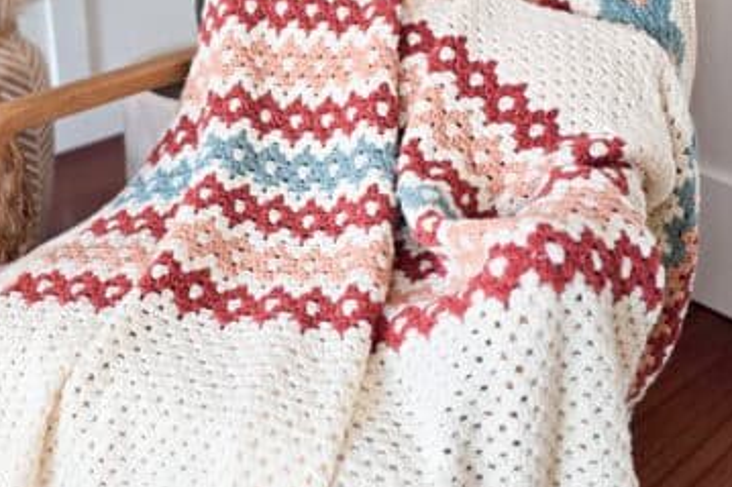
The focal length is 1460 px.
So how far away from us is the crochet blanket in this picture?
136 cm
